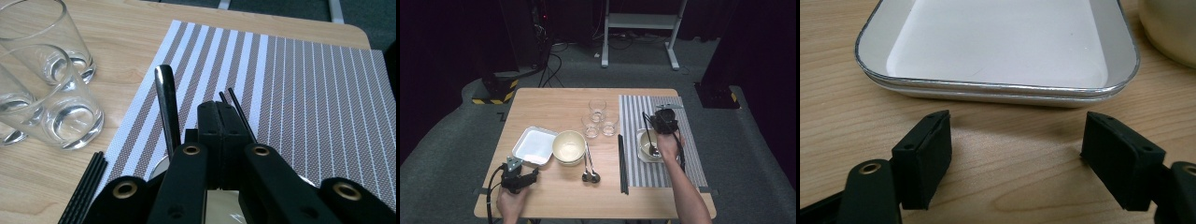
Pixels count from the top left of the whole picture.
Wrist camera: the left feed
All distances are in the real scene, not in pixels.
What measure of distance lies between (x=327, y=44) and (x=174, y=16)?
0.780ft

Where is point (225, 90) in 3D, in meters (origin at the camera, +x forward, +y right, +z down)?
(0.251, 0.035, -0.027)

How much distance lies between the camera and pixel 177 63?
277 mm

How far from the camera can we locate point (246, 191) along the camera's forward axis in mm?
75

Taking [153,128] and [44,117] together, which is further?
[153,128]

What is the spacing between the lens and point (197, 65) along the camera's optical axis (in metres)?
0.273

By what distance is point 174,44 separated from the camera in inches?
11.66

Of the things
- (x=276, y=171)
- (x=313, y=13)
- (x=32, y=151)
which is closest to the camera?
(x=276, y=171)

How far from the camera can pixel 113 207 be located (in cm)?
5.2

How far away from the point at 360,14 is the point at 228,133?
5.939 feet

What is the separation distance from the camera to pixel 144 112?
0.237 meters

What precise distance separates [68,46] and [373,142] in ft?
1.120

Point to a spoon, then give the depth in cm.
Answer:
[167,107], 9.9 cm

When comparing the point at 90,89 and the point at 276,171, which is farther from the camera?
the point at 90,89

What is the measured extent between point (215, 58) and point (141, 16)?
15.6 cm

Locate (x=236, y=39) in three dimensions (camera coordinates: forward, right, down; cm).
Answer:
(30.0, 5.8, -10.7)

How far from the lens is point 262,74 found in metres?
0.263

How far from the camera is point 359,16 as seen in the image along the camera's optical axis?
134.8 cm
